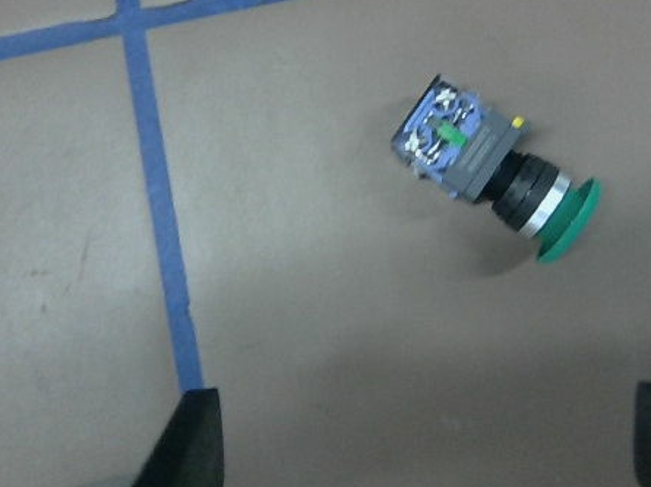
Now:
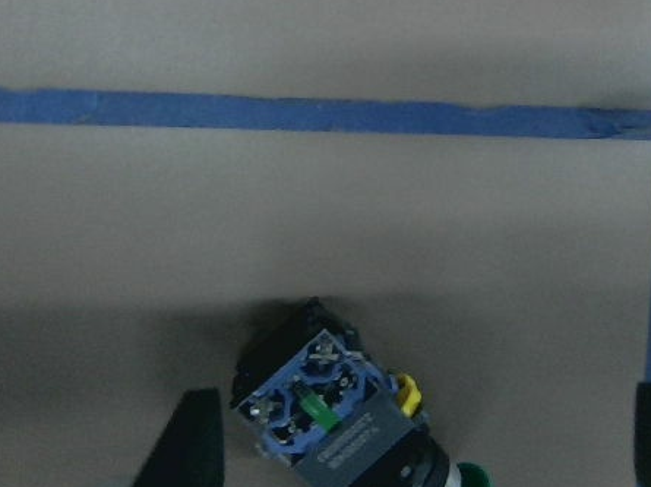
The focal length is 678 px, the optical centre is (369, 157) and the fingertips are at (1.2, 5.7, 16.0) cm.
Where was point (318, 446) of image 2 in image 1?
[456, 158]
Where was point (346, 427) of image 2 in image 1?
[473, 140]
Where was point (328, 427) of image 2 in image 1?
[460, 144]
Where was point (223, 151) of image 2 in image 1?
[351, 2]
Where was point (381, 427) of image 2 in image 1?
[497, 135]
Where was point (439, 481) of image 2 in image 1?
[548, 181]
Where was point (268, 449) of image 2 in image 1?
[423, 171]
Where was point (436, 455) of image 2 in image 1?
[545, 166]
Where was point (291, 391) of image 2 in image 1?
[429, 124]
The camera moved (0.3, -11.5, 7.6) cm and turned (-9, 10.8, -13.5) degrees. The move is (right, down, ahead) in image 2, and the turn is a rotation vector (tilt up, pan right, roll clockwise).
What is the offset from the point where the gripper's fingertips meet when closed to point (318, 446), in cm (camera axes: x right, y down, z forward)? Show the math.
Match in image 1: (456, 158)
Lens distortion: small
Without the rotation = (456, 158) rotated by (9, -10.8, 13.5) degrees = (339, 57)
Shift in y = 57 - 446 = -389 px
Pixels from centre = 57 - 157 = -100 px
Depth = (focal length · move down - pixels from centre · move ahead) / shift = (678 · (-11.5) - (-100) · 7.6) / (-389) = (-7797 - (-760)) / (-389) = -7037 / (-389) = 18.1 cm
Right of the camera = (x - centre x) · depth / focal length = (318 - 369) · 18.1 / 678 = -1.4 cm
Down from the camera = (y - centre y) · depth / focal length = (446 - 157) · 18.1 / 678 = 7.7 cm
Offset = (right, down, depth) - fingertips = (-1.4, 7.7, 18.1) - (1.2, 5.7, 16.0) = (-2.6, 2.0, 2.1) cm
Between the fingers? no
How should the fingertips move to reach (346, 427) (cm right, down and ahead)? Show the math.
Match in image 1: (473, 140)
Lens distortion: small
Without the rotation = (473, 140) rotated by (9, -10.8, 13.5) degrees = (360, 44)
Shift in y = 44 - 427 = -383 px
Pixels from centre = 44 - 157 = -113 px
Depth = (focal length · move down - pixels from centre · move ahead) / shift = (678 · (-11.5) - (-113) · 7.6) / (-383) = (-7797 - (-858.8)) / (-383) = -6938.2 / (-383) = 18.1 cm
Right of the camera = (x - centre x) · depth / focal length = (346 - 369) · 18.1 / 678 = -0.6 cm
Down from the camera = (y - centre y) · depth / focal length = (427 - 157) · 18.1 / 678 = 7.2 cm
Offset = (right, down, depth) - fingertips = (-0.6, 7.2, 18.1) - (1.2, 5.7, 16.0) = (-1.8, 1.5, 2.1) cm
Between the fingers? no
